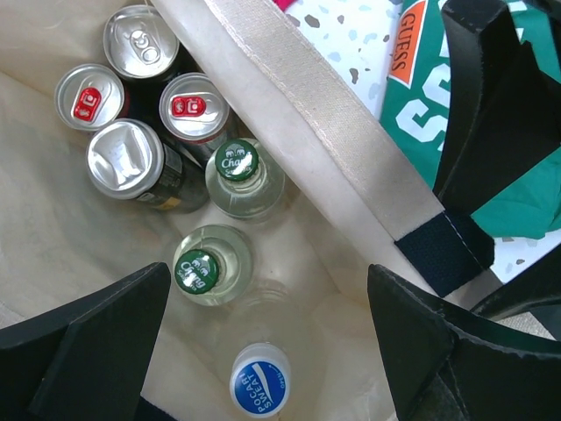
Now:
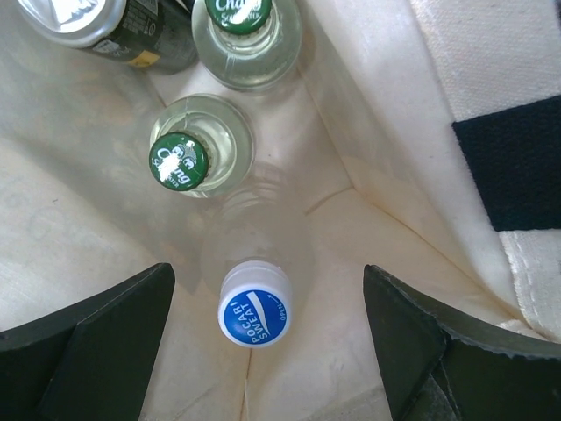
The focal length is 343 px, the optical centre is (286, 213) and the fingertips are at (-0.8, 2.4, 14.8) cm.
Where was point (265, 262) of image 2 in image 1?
[268, 344]
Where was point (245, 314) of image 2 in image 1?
[252, 384]
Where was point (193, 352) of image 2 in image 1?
out of view
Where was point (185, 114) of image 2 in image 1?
[201, 239]
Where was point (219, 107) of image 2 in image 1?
[227, 232]
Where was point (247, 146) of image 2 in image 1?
[249, 260]
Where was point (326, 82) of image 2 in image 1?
[309, 210]
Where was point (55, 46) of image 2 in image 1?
[112, 199]
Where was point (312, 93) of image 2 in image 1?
[300, 220]
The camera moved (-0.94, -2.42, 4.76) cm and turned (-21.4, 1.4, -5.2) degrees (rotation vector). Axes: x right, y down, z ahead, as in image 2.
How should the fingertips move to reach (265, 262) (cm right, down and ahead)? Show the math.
In image 1: (268, 344)
Lens distortion: small
Corrected for the turn = (268, 344) rotated by (21.4, -1.4, 5.2) degrees = (256, 208)
Disparity in y = 208 - 262 = -54 px
Pixels from centre = 208 - 213 = -5 px
Depth = (focal length · move down - pixels from centre · move ahead) / disparity = (343 · (-2.42) - (-5) · 4.76) / (-54) = (-830.06 - (-23.8)) / (-54) = -806.26 / (-54) = 14.9 cm
Right of the camera = (x - centre x) · depth / focal length = (265 - 286) · 14.9 / 343 = -0.9 cm
Down from the camera = (y - centre y) · depth / focal length = (262 - 213) · 14.9 / 343 = 2.1 cm
Offset = (right, down, depth) - fingertips = (-0.9, 2.1, 14.9) - (-0.8, 2.4, 14.8) = (-0.1, -0.3, 0.1) cm
Would closing now pinch that exact spot? yes
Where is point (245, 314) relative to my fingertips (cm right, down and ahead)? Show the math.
In image 1: (252, 384)
Lens distortion: small
Corrected for the turn = (252, 384) rotated by (21.4, -1.4, 5.2) degrees = (239, 240)
Disparity in y = 240 - 314 = -74 px
Pixels from centre = 240 - 213 = 27 px
Depth = (focal length · move down - pixels from centre · move ahead) / disparity = (343 · (-2.42) - 27 · 4.76) / (-74) = (-830.06 - 128.52) / (-74) = -958.58 / (-74) = 13.0 cm
Right of the camera = (x - centre x) · depth / focal length = (245 - 286) · 13.0 / 343 = -1.6 cm
Down from the camera = (y - centre y) · depth / focal length = (314 - 213) · 13.0 / 343 = 3.8 cm
Offset = (right, down, depth) - fingertips = (-1.6, 3.8, 13.0) - (-0.8, 2.4, 14.8) = (-0.8, 1.4, -1.8) cm
Would closing now pinch that exact spot? yes
